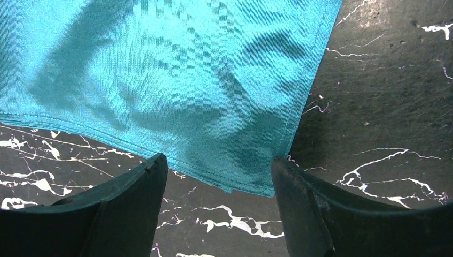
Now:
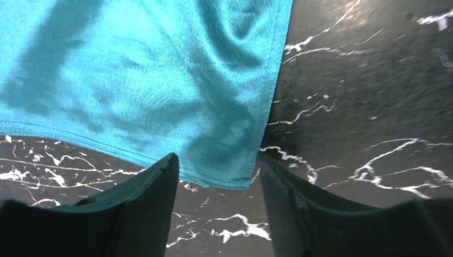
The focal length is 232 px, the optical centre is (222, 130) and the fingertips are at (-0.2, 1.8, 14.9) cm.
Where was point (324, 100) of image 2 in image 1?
[319, 100]
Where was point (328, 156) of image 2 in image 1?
[317, 157]
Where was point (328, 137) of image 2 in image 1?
[318, 138]
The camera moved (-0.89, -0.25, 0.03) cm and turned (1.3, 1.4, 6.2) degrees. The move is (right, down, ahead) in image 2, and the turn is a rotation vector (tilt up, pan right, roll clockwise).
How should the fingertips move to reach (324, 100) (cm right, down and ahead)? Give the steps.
Same point in image 1: (319, 100)
Lens distortion: small
With the camera's turn undone = (319, 100) rotated by (-1.3, -1.4, -6.2) degrees = (309, 96)
Parallax in x = 309 − 324 = -15 px
Pixels from centre = 309 − 222 = 87 px
Depth = (focal length × move right − pixels from centre × move ahead) / parallax = (232 × (-0.89) − 87 × 0.03) / (-15) = (-206.48 − 2.61) / (-15) = -209.09 / (-15) = 13.9 cm
Right of the camera = (x − centre x) × depth / focal length = (324 − 222) × 13.9 / 232 = 6.1 cm
Down from the camera = (y − centre y) × depth / focal length = (100 − 130) × 13.9 / 232 = -1.8 cm
From the fingertips = (right, down, depth) − fingertips = (6.1, -1.8, 13.9) − (-0.2, 1.8, 14.9) = (6.3, -3.6, -1.0) cm
Between the fingers? no
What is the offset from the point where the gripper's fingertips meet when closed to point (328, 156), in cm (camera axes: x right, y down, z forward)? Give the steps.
Same point in image 1: (317, 157)
Lens distortion: small
With the camera's turn undone = (317, 157) rotated by (-1.3, -1.4, -6.2) degrees = (313, 152)
Parallax in x = 313 − 328 = -15 px
Pixels from centre = 313 − 222 = 91 px
Depth = (focal length × move right − pixels from centre × move ahead) / parallax = (232 × (-0.89) − 91 × 0.03) / (-15) = (-206.48 − 2.73) / (-15) = -209.21 / (-15) = 13.9 cm
Right of the camera = (x − centre x) × depth / focal length = (328 − 222) × 13.9 / 232 = 6.4 cm
Down from the camera = (y − centre y) × depth / focal length = (156 − 130) × 13.9 / 232 = 1.6 cm
From the fingertips = (right, down, depth) − fingertips = (6.4, 1.6, 13.9) − (-0.2, 1.8, 14.9) = (6.6, -0.2, -1.0) cm
Between the fingers? no
